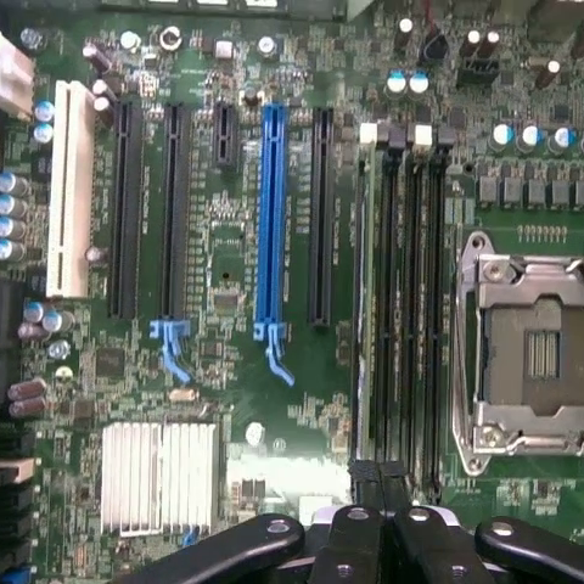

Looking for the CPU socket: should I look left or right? right
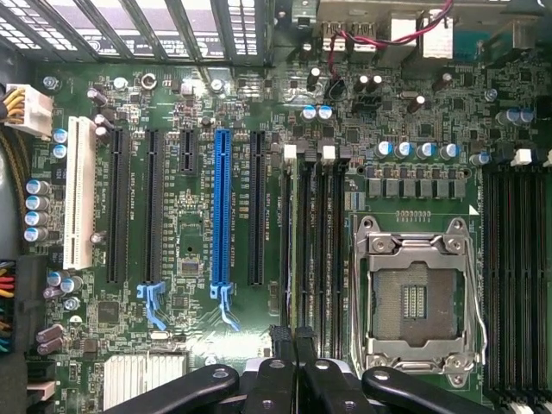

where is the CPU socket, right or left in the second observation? right
